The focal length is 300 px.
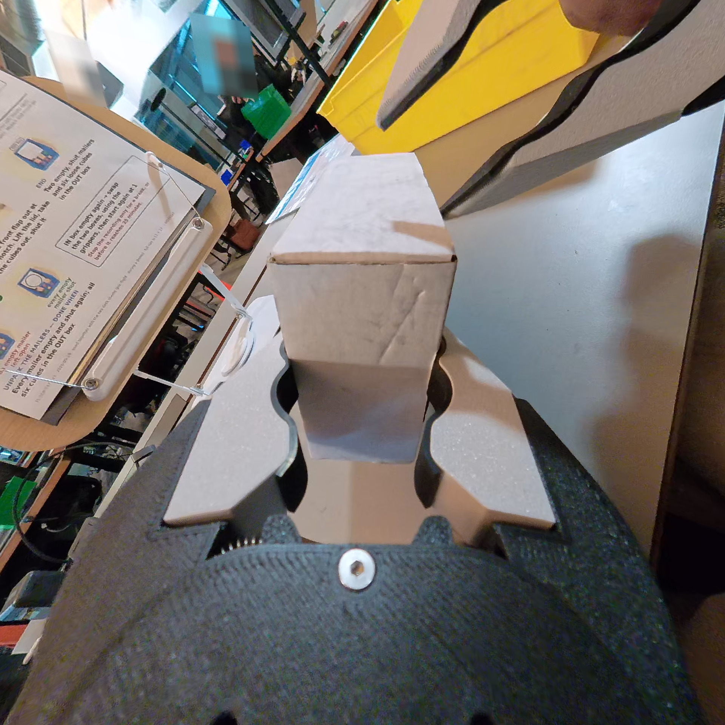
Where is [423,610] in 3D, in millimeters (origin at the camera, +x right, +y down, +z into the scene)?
(9, 37, 46)

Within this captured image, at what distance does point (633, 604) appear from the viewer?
5.0 centimetres

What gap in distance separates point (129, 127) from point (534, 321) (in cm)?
44.9

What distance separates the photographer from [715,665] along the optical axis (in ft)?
0.424

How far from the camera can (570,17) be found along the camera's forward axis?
0.412 feet

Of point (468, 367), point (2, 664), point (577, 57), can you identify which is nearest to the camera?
point (468, 367)

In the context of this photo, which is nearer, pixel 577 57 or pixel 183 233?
pixel 577 57

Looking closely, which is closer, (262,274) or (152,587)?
(152,587)

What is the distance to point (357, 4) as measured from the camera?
2.444 meters

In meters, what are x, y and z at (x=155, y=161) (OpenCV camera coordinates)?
(-0.219, -0.213, 0.322)

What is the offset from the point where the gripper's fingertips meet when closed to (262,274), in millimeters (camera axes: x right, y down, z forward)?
(-199, -161, 451)

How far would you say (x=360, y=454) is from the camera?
0.145 meters

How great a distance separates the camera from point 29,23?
294.2cm

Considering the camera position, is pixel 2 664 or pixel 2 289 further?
pixel 2 664

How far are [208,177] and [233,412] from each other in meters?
0.378

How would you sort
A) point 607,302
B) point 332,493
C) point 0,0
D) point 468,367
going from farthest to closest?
point 0,0 → point 332,493 → point 607,302 → point 468,367

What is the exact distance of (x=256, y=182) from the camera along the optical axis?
4.384 m

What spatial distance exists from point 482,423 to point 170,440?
0.271ft

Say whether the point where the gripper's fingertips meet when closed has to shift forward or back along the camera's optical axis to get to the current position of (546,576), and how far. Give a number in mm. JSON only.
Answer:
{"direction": "back", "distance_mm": 100}

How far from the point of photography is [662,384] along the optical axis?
123 millimetres

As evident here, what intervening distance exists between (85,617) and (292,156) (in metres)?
3.008

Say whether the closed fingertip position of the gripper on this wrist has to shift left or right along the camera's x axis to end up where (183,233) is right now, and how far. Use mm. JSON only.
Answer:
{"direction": "left", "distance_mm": 188}

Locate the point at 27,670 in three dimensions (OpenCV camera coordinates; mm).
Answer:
(-472, 435, 429)

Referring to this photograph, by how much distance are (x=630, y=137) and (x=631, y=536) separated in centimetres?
10.5

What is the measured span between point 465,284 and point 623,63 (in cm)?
14.7

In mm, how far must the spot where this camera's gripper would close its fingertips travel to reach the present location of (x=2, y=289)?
349

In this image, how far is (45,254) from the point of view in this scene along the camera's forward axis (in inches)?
11.25
